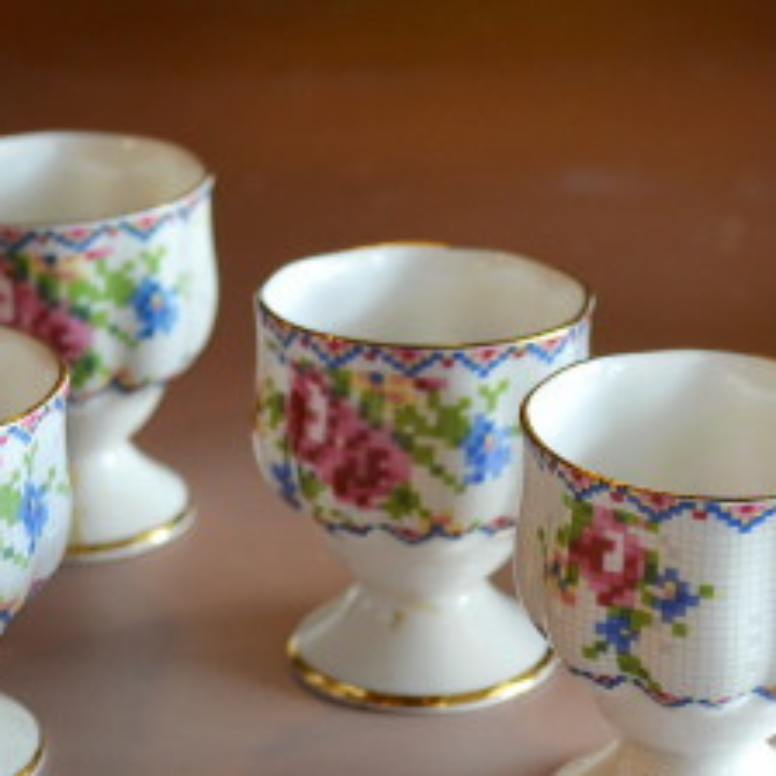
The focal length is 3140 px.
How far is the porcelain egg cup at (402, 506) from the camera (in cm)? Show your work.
Endpoints: (423, 243), (423, 710)
Actual span ≈ 7.4 cm
Apparent span = 710 − 243 = 467 px
Distance from the camera = focal length × actual span ÷ apparent span = 3140 × 7.4 ÷ 467 = 49.8 cm
